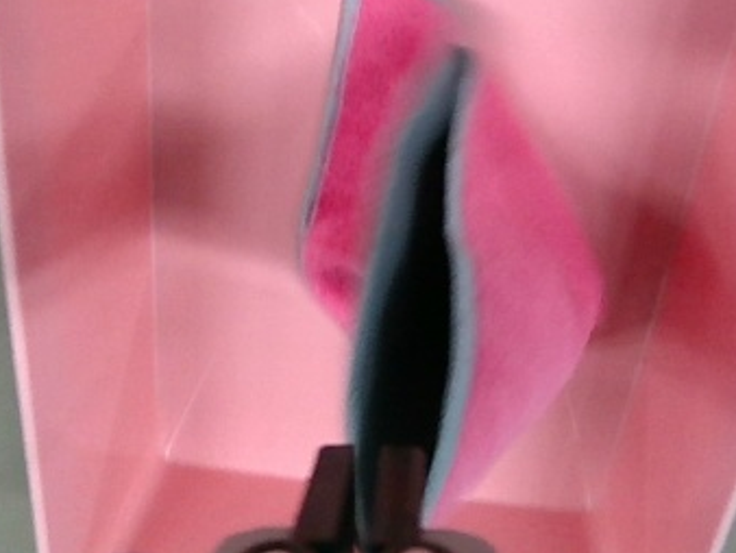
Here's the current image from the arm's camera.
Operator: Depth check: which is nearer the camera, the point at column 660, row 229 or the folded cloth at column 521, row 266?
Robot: folded cloth at column 521, row 266
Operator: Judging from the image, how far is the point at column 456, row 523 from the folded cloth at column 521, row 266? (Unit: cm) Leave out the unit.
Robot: 22.7
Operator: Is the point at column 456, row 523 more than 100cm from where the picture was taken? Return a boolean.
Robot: false
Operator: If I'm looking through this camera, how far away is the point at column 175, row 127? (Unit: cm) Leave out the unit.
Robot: 33.9
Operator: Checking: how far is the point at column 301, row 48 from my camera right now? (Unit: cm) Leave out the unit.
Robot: 31.7
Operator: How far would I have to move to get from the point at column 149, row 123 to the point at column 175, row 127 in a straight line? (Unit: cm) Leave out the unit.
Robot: 1.0
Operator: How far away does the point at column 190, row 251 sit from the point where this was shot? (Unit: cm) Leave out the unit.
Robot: 36.9
